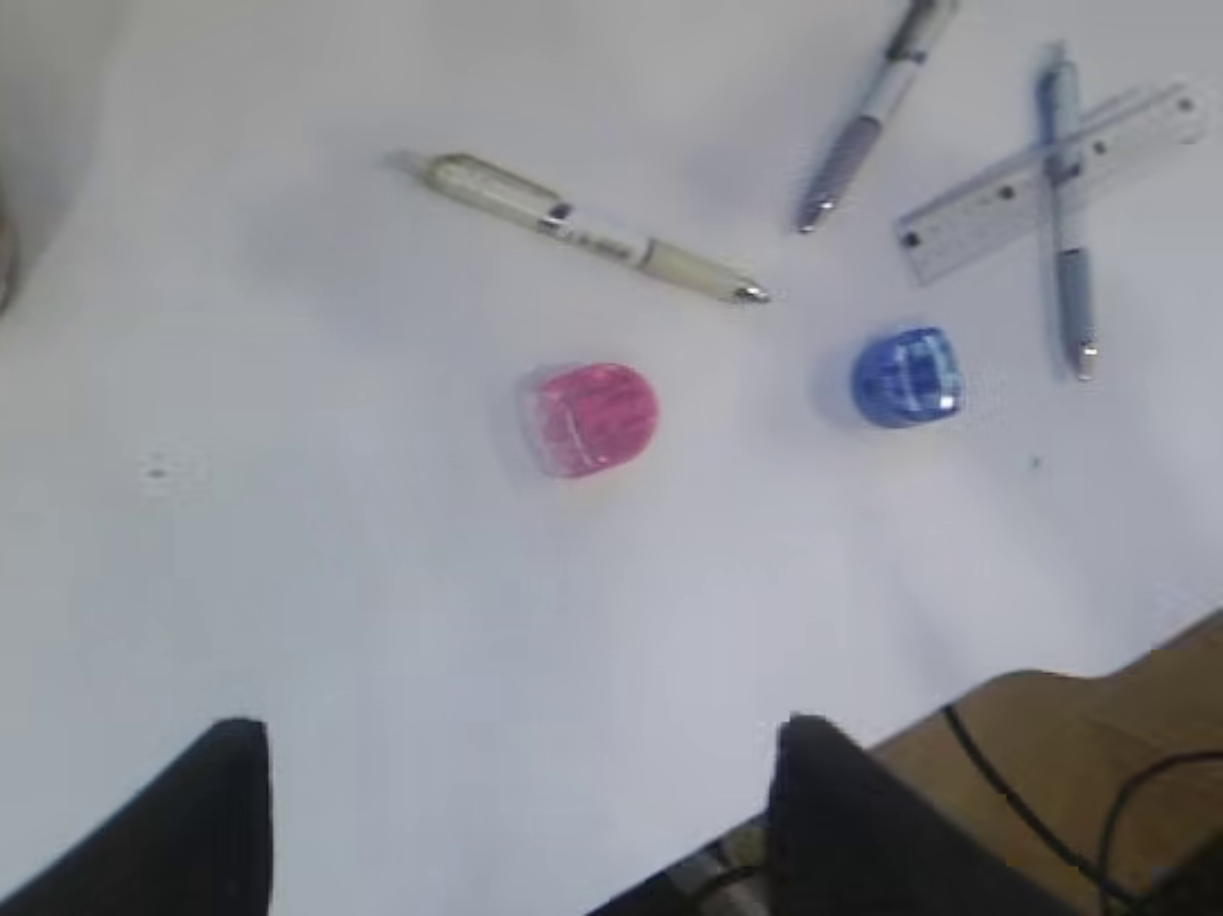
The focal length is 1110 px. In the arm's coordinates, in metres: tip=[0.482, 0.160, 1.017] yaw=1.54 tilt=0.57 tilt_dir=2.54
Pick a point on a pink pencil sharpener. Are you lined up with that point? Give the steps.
Pink pencil sharpener: pixel (594, 416)
Spot straight below the gripper: (260, 676)
Error right in the picture ≈ 0.109 m
Error up in the picture ≈ 0.089 m
Picture right, in the arm's axes = (cos(yaw), sin(yaw)) = (cos(1.54), sin(1.54)) = (0.031, 1.000)
Picture up, in the arm's axes = (-sin(yaw), cos(yaw)) = (-1.000, 0.031)
Move = error right × picture right + error up × picture up = 0.109 × (0.031, 1.000) + 0.089 × (-1.000, 0.031) = (-0.086, 0.112) m
Goal = tip + move = (0.482, 0.160) + (-0.086, 0.112) = (0.396, 0.272) m
Length of the move = √((-0.086)² + 0.112²) = 0.141 m
Lined up (within 0.02 m)? 0.141 ≥ 0.02, so no
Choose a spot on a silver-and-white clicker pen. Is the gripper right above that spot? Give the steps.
Silver-and-white clicker pen: pixel (472, 181)
Spot straight below the gripper: (260, 676)
Error right in the picture ≈ 0.066 m
Error up in the picture ≈ 0.169 m
Picture right, in the arm's axes = (cos(yaw), sin(yaw)) = (cos(1.54), sin(1.54)) = (0.031, 1.000)
Picture up, in the arm's axes = (-sin(yaw), cos(yaw)) = (-1.000, 0.031)
Move = error right × picture right + error up × picture up = 0.066 × (0.031, 1.000) + 0.169 × (-1.000, 0.031) = (-0.167, 0.071) m
Goal = tip + move = (0.482, 0.160) + (-0.167, 0.071) = (0.315, 0.231) m
Length of the move = √((-0.167)² + 0.071²) = 0.181 m
Lined up (within 0.02 m)? 0.181 ≥ 0.02, so no
